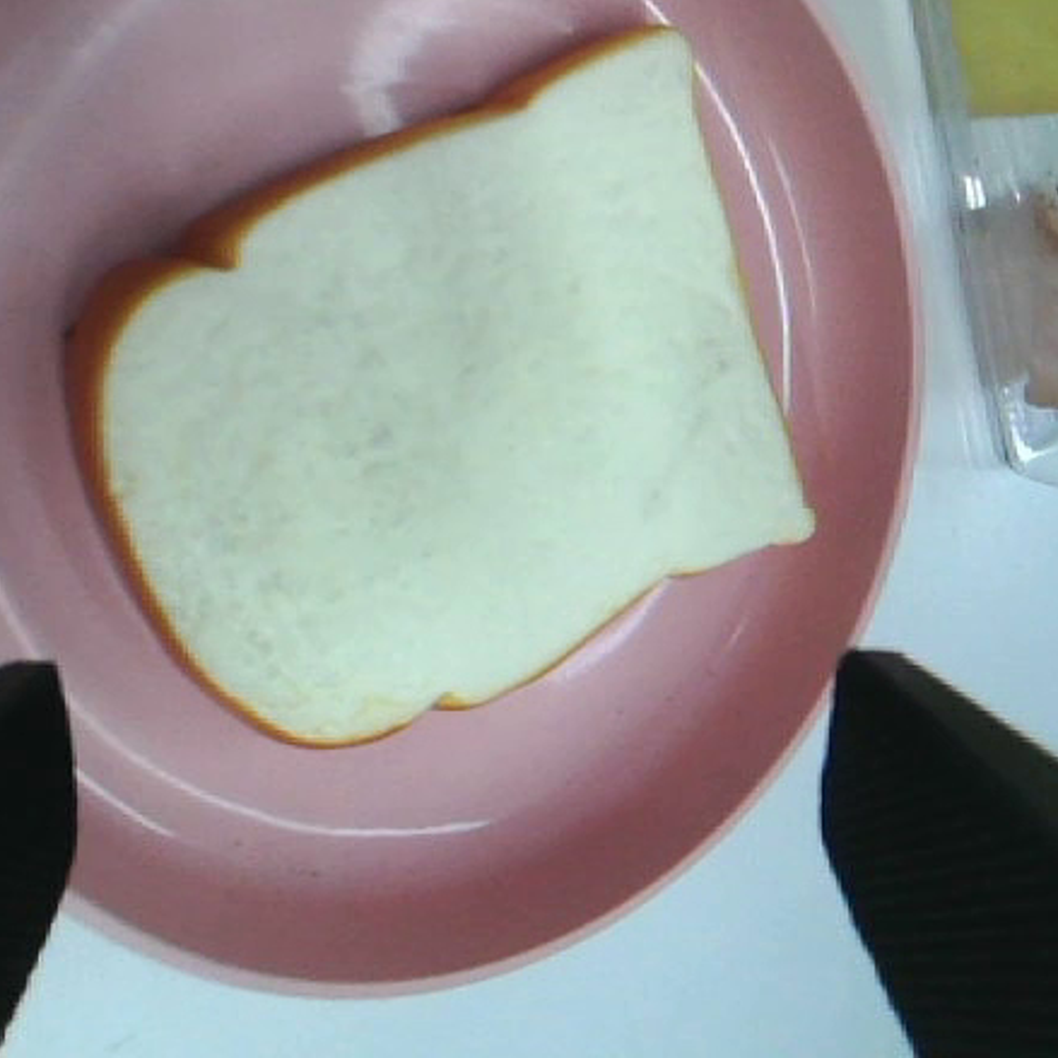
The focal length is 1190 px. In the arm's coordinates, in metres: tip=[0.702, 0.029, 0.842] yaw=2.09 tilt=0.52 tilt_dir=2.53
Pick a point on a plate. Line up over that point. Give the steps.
Plate: at (109, 68)
Spot straight below the gripper: (198, 545)
Offset right in the picture ≈ -0.009 m
Offset up in the picture ≈ 0.077 m
Picture right, in the arm's axes = (cos(yaw), sin(yaw)) = (cos(2.09), sin(2.09)) = (-0.496, 0.868)
Picture up, in the arm's axes = (-sin(yaw), cos(yaw)) = (-0.868, -0.496)
Move = offset right × picture right + offset up × picture up = -0.009 × (-0.496, 0.868) + 0.077 × (-0.868, -0.496) = (-0.062, -0.046) m
Goal = tip + move = (0.702, 0.029) + (-0.062, -0.046) = (0.640, -0.017) m
Length of the move = √((-0.062)² + (-0.046)²) = 0.077 m
Lined up before moving (within 0.02 m)? 0.077 ≥ 0.02, so no
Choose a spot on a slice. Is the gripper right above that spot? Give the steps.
Slice: at (432, 401)
Spot straight below the gripper: (198, 545)
Offset right in the picture ≈ 0.041 m
Offset up in the picture ≈ 0.023 m
Picture right, in the arm's axes = (cos(yaw), sin(yaw)) = (cos(2.09), sin(2.09)) = (-0.496, 0.868)
Picture up, in the arm's axes = (-sin(yaw), cos(yaw)) = (-0.868, -0.496)
Move = offset right × picture right + offset up × picture up = 0.041 × (-0.496, 0.868) + 0.023 × (-0.868, -0.496) = (-0.040, 0.024) m
Goal = tip + move = (0.702, 0.029) + (-0.040, 0.024) = (0.662, 0.053) m
Length of the move = √((-0.040)² + 0.024²) = 0.047 m
Lined up (within 0.02 m)? 0.047 ≥ 0.02, so no
